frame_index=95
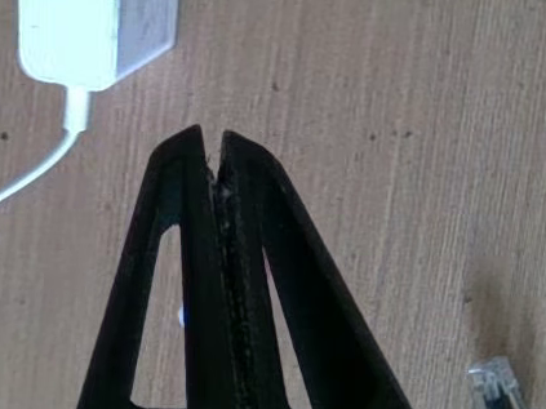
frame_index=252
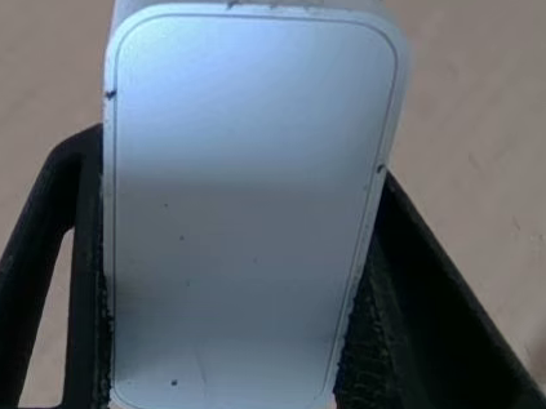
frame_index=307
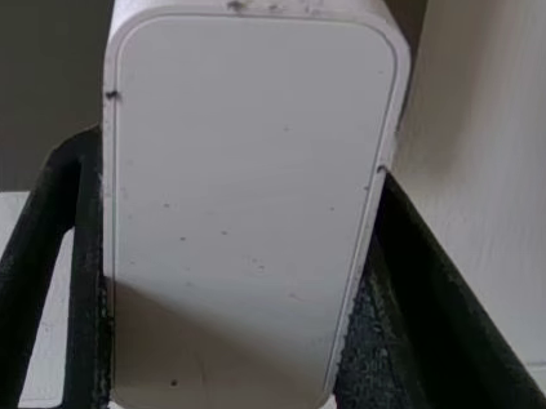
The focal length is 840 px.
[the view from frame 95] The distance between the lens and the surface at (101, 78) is 208 mm.
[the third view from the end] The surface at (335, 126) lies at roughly 240 mm from the camera.
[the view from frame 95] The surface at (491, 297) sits 235 mm from the camera.
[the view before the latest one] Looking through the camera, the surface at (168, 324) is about 106 mm away.
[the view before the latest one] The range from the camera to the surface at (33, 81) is 340 mm.
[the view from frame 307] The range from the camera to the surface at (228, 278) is 98 mm.
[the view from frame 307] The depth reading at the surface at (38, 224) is 101 mm.
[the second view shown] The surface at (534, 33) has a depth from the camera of 405 mm.
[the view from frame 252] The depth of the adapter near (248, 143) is 92 mm.
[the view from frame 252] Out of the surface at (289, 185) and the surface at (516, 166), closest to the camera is the surface at (289, 185).
